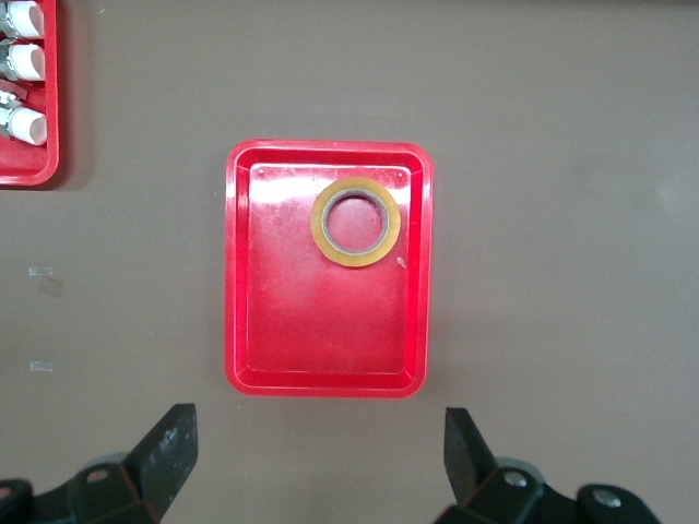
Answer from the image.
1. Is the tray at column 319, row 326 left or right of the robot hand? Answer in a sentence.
The lateral correction needed for the tray at column 319, row 326 is to the left.
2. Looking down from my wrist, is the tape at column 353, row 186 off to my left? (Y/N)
N
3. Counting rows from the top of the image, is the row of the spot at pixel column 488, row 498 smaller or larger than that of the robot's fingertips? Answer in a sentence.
The row number is larger for the spot at pixel column 488, row 498.
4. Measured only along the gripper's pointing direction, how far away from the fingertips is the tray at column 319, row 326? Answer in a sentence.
For the fingertips to be even with the tray at column 319, row 326, the arm must advance 41 centimeters.
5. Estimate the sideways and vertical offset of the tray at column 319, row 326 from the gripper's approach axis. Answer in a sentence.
To center the tray at column 319, row 326 on the tool axis, the gripper moves 3 centimeters to the left and 8 centimeters down.
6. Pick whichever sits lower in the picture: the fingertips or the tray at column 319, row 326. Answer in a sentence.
The fingertips are lower in the picture.
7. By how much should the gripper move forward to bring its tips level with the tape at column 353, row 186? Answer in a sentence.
In the pointing direction, the distance still to close between the jaws and the tape at column 353, row 186 is 37 centimeters.
